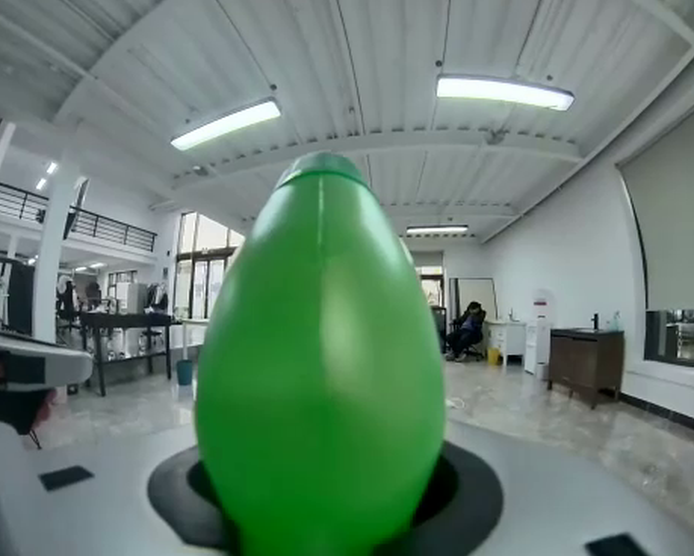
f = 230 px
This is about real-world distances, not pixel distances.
The direct distance between the point at (416, 191) and the point at (374, 163) works out to 1.09 metres.
In this image, the depth of the point at (401, 109) is roughly 2.11 metres.
In the real scene, the point at (464, 203) and the point at (130, 389) are separated by 6.04 metres, point to point.
Of the point at (413, 213) and the point at (130, 389), the one in front from the camera's view is the point at (130, 389).
The point at (416, 191) appears at a camera distance of 3.84 metres.
Out of the point at (374, 163) and the point at (393, 111), the one further from the camera is the point at (374, 163).
